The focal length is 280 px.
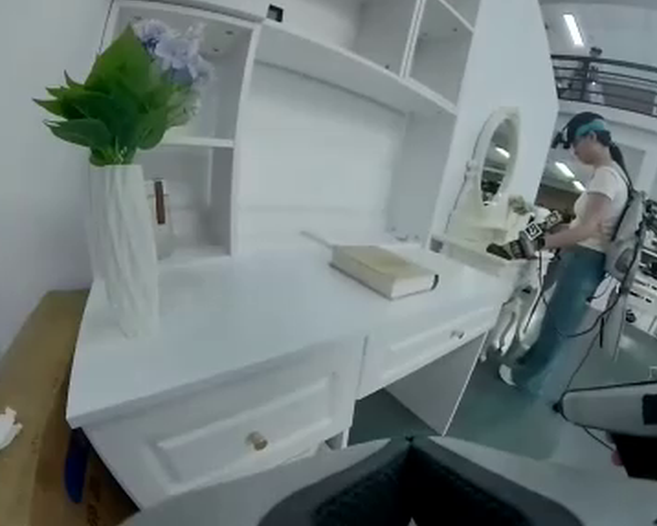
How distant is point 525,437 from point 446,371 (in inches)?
23.76

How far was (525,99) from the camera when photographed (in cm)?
148.0

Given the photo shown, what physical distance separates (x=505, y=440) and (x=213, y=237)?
1399 mm

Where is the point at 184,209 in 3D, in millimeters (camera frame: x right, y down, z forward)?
(-376, -143, 727)

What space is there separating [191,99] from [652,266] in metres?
4.51

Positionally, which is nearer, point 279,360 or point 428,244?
point 279,360

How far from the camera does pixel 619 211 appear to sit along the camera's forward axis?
85.1 cm

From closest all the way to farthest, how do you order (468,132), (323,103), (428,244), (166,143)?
1. (166,143)
2. (323,103)
3. (428,244)
4. (468,132)

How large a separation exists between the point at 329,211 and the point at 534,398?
149.3 centimetres

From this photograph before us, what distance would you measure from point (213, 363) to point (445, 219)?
138.6cm

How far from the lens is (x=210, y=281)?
53.1 centimetres

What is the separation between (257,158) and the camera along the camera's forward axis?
81.8cm

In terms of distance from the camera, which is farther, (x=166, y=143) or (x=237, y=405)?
(x=166, y=143)

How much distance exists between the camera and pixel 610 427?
0.10m

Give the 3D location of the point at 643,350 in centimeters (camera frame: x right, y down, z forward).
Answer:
(323.7, 81.4, 162.7)

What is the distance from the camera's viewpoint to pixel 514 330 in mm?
1703

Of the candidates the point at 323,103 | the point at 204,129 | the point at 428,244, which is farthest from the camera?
the point at 428,244

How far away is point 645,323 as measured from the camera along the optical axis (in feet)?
7.05

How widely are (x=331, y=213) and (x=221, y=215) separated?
44.2 centimetres

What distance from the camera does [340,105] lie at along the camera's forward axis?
89.3 centimetres

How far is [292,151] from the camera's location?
867 mm

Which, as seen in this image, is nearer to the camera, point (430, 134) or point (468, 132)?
point (430, 134)

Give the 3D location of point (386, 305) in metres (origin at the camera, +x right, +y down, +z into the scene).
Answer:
(0.108, 0.079, 0.514)
